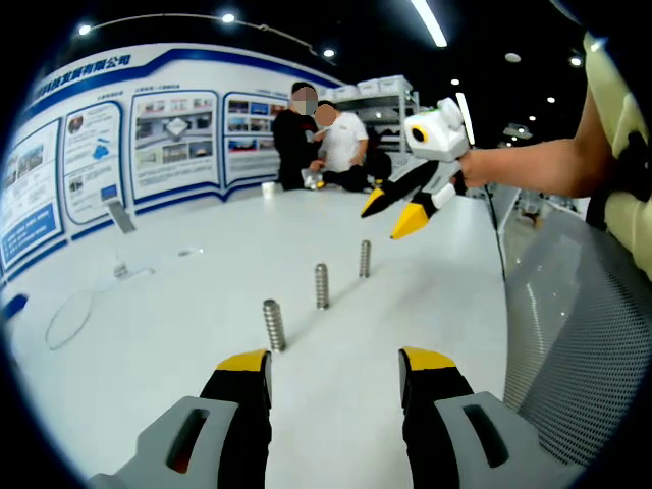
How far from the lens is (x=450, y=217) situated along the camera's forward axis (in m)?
0.719

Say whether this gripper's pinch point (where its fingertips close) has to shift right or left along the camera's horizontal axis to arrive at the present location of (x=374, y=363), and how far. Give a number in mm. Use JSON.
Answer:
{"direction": "right", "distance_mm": 37}

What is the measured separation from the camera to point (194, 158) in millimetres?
1656

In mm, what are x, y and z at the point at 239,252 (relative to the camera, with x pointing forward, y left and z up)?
(426, 192, -4)

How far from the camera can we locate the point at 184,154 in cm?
156.4

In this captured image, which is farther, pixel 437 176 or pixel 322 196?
pixel 322 196

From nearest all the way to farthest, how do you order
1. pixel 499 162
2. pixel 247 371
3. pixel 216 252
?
pixel 247 371 → pixel 499 162 → pixel 216 252

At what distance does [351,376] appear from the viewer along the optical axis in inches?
6.62

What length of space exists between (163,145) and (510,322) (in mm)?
2364

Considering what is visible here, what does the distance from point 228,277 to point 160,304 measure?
0.128 meters

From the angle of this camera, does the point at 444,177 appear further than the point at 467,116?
No

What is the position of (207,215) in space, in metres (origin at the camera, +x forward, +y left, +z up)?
(0.792, 0.519, 0.146)

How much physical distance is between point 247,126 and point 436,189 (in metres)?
2.437

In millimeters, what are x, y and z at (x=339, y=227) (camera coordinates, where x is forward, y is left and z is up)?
(575, -23, 60)

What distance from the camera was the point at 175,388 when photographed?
0.131m

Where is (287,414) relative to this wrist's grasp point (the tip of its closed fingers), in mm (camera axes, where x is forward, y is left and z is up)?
(16, 38, -70)

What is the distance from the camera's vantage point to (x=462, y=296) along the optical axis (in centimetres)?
26.8

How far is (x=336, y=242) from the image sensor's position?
1.536 feet

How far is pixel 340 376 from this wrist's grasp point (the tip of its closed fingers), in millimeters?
75

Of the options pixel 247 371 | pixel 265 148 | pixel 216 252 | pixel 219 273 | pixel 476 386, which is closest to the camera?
pixel 247 371

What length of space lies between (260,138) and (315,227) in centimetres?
218.0

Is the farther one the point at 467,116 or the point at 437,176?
the point at 467,116

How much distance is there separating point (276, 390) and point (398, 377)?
0.354ft

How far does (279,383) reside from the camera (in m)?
0.159

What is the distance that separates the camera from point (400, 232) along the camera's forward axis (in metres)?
0.231

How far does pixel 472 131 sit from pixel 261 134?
13.252 feet

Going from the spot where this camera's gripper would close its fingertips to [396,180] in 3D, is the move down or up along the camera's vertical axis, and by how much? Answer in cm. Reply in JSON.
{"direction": "up", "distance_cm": 15.5}
